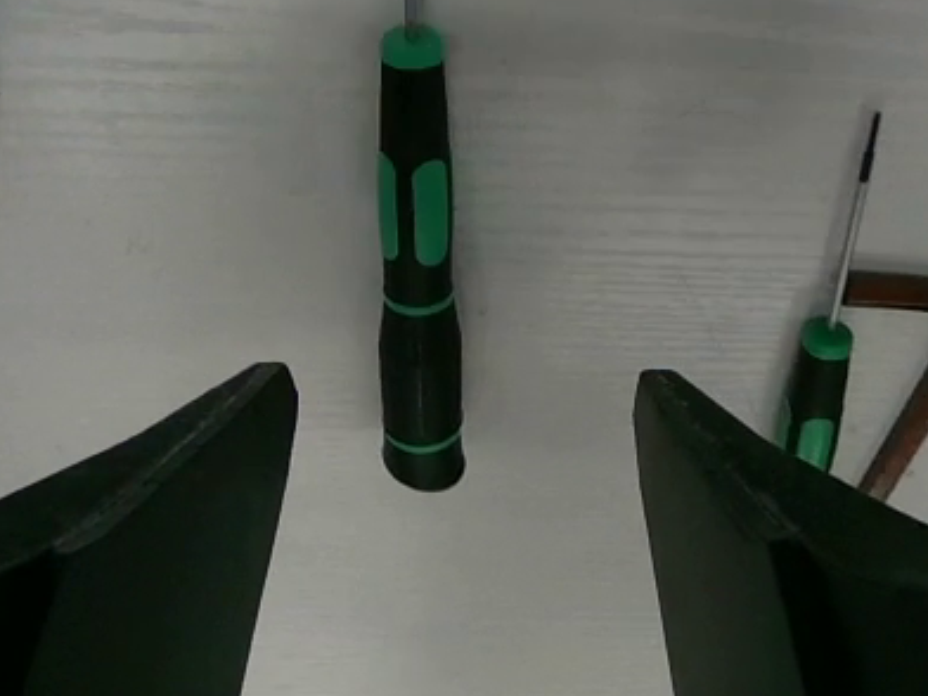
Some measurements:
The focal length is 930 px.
Question: To bring the green screwdriver at pixel 808,424 into line with the stationary gripper, toward which side of the picture should it be moved?
Answer: left

Question: How far should the green screwdriver at pixel 808,424 move left/right, up/down and forward/back, in the camera's frame, to reach where the green-and-black-handled screwdriver at pixel 420,323 is?
Answer: 8.1 centimetres left, 2.3 centimetres up, 2.7 centimetres back

